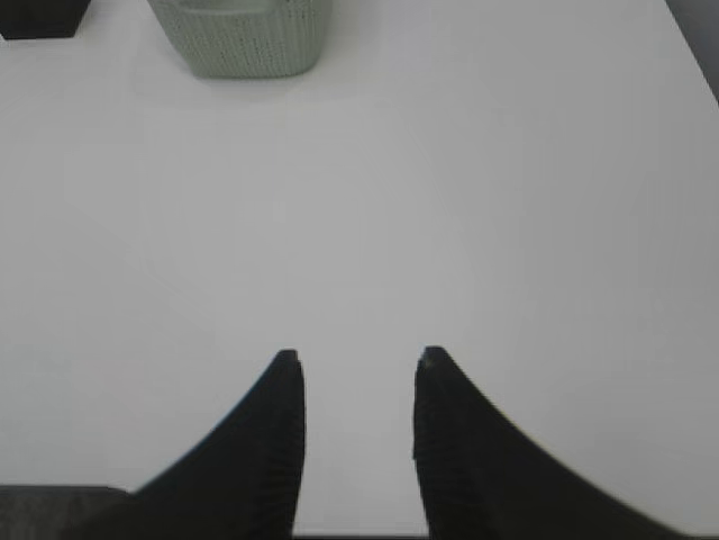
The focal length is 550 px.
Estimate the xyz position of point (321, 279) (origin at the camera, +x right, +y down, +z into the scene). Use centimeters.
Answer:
(-2.8, 2.2, 38.6)

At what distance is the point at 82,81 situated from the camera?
0.511 m

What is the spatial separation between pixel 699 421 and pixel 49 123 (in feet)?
1.758

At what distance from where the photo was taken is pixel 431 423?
0.097 meters

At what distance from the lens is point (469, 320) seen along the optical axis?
365 millimetres

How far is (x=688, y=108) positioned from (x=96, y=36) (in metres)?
0.547

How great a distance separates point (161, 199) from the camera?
16.97 inches

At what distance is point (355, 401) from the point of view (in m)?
0.339

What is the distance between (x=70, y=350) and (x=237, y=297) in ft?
0.366

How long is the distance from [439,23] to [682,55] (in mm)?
219

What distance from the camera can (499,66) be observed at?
49.9cm

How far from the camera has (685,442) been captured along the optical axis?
0.318 meters

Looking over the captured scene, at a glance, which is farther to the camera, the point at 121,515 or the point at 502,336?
the point at 502,336

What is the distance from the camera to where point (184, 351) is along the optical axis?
36.1 cm

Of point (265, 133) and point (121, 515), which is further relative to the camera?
point (265, 133)

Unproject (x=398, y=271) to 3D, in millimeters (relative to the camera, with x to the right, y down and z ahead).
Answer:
(26, 16, 387)

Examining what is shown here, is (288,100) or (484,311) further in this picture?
(288,100)
